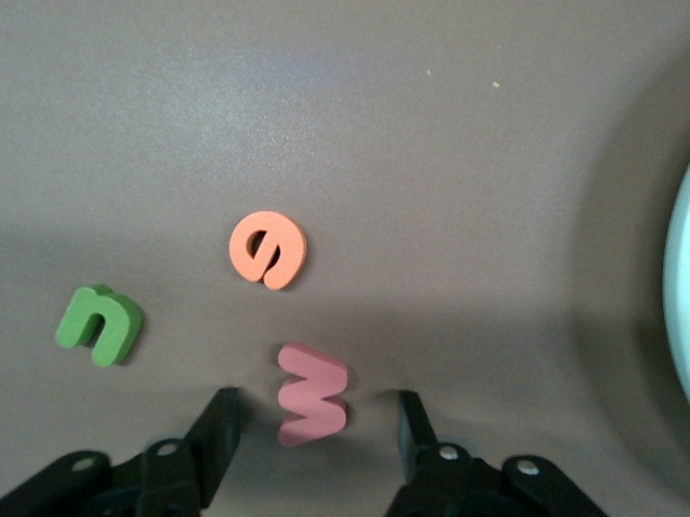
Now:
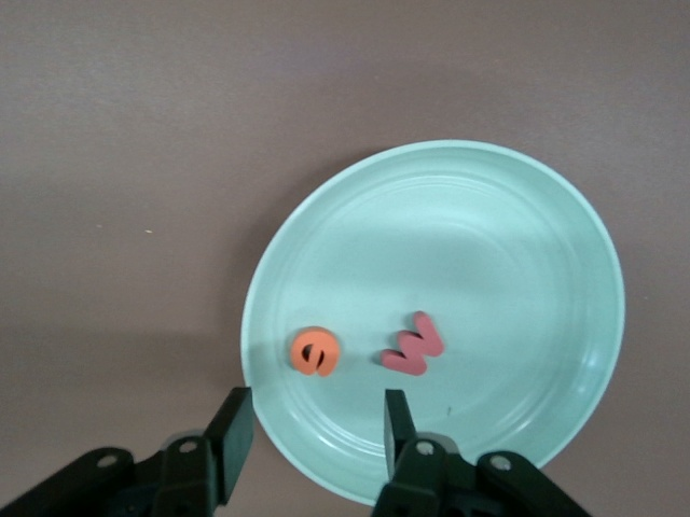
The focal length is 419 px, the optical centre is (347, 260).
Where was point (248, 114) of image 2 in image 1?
out of view
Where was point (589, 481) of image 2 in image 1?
out of view
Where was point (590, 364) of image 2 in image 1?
out of view
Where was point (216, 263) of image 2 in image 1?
[585, 141]
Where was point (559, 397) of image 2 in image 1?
out of view
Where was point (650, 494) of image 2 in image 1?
out of view
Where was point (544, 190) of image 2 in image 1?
out of view
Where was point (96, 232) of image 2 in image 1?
[423, 83]
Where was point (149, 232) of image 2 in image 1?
[496, 88]
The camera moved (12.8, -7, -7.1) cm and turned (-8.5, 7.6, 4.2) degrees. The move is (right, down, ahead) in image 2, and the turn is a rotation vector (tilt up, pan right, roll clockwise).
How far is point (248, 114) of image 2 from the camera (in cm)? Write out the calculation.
In image 1: out of view, so can't triangulate
Estimated depth ≈ 20.3 cm
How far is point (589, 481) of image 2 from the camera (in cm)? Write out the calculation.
In image 1: out of view, so can't triangulate
Estimated depth ≈ 26.9 cm
